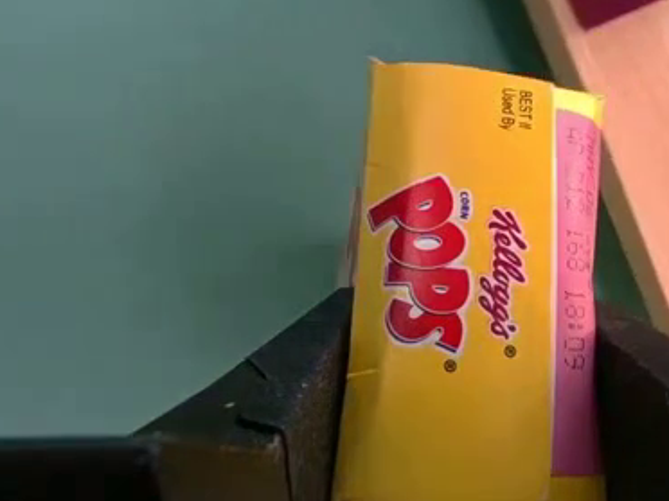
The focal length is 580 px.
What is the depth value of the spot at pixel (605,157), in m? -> 0.204 m.
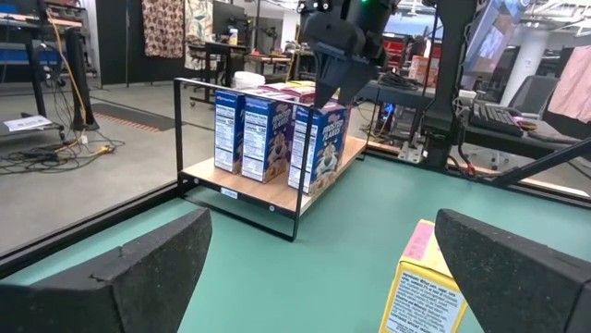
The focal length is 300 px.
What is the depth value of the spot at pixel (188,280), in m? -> 0.089 m.
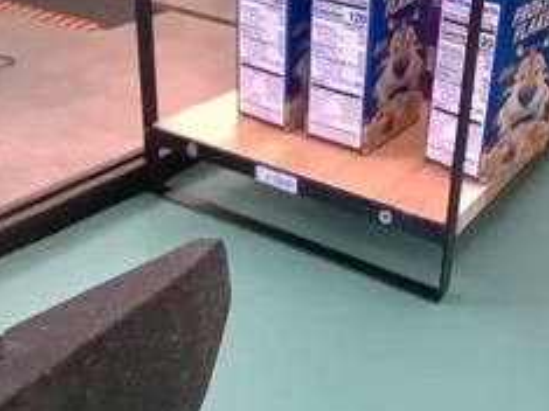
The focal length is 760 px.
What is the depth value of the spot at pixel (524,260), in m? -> 0.411 m.
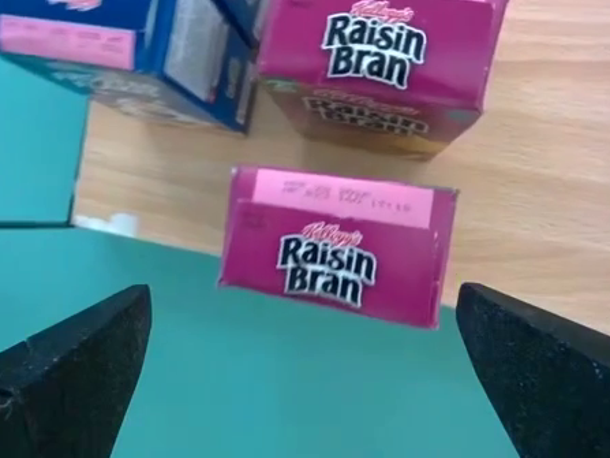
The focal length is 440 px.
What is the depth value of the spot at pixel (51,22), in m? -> 0.150 m.
